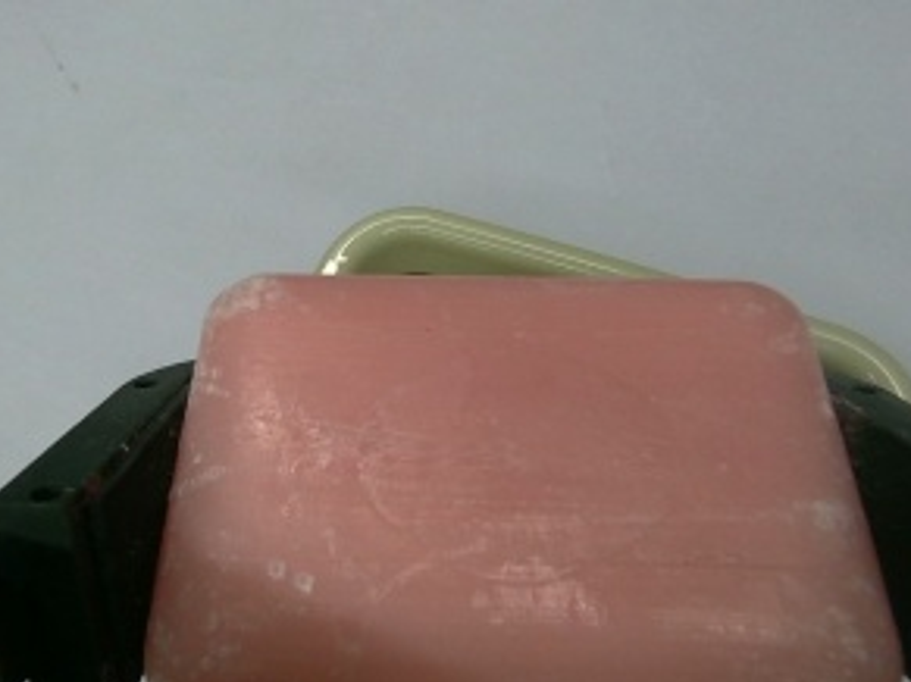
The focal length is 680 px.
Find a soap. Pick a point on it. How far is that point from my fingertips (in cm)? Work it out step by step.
Where the fingertips would meet: pixel (491, 414), depth ≈ 11.2 cm
Soap: pixel (518, 524), depth ≈ 6.7 cm
Forward = object depth − fingertip depth = 6.7 − 11.2 = -4.5 cm
Right of the fingertips ≈ -0.1 cm
Down from the fingertips ≈ 0.8 cm
Distance = √(forward² + right² + down²) = √((-4.5)² + (-0.1)² + 0.8²) = 4.6 cm
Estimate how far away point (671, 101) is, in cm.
19.2
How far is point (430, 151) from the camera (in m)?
0.199
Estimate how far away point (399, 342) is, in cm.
7.8
